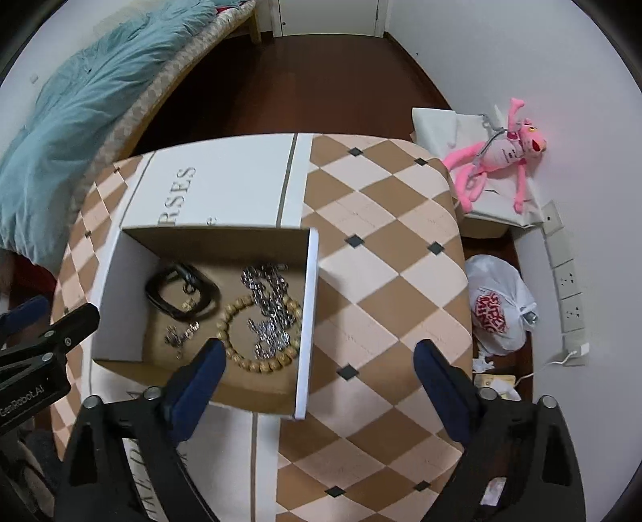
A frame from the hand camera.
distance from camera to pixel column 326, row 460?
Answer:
approx. 17.2 cm
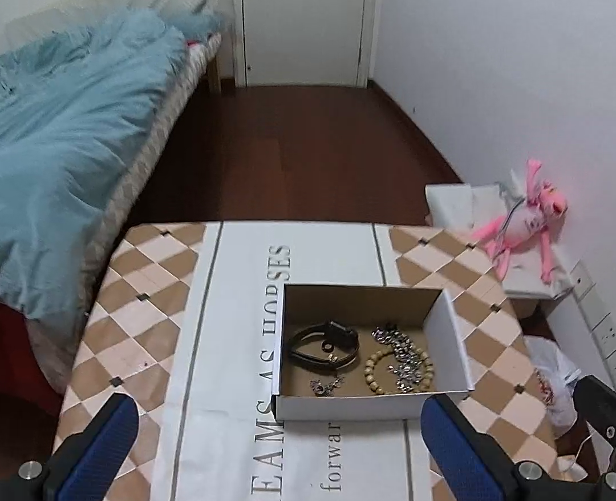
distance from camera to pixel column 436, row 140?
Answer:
approx. 157.1 cm
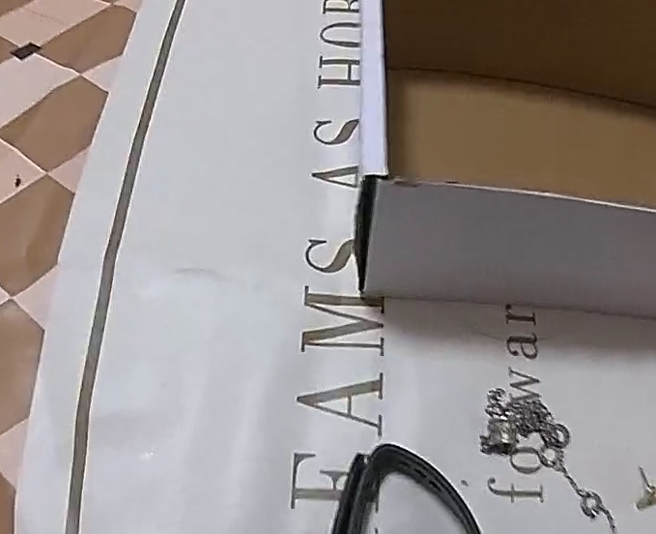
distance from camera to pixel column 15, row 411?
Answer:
approx. 18.9 cm
